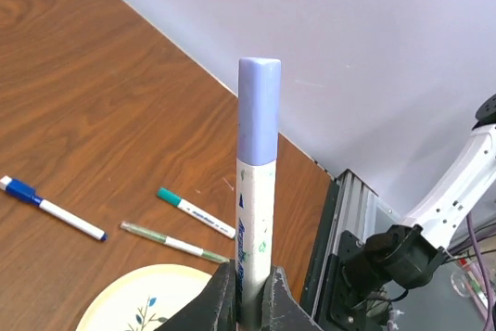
To hide the part of the round cream plate at [133, 307], which half of the photo should you cover, the left or right?

left

Measuring sideways from the green cap at [164, 194], which edge of the frame, left or right, could a ruler reach only in the longest distance?

right

